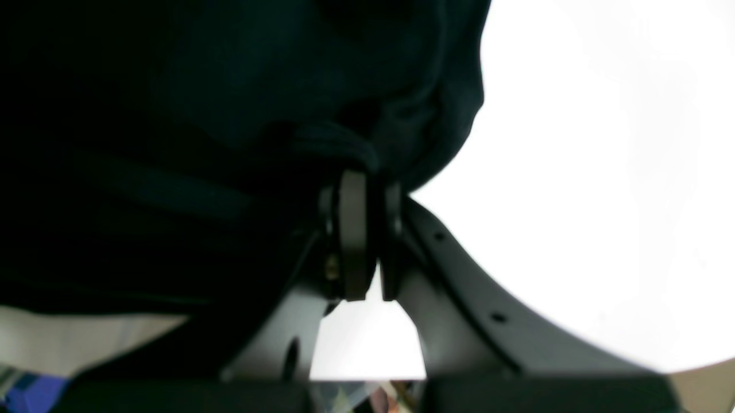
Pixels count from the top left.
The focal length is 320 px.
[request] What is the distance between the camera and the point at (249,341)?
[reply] 2.1 in
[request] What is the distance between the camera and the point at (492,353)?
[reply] 2.0 in
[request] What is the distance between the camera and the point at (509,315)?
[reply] 2.3 in
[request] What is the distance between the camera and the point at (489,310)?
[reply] 2.3 in
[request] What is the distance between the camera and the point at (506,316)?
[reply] 2.3 in
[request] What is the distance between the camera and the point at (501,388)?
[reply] 1.4 in
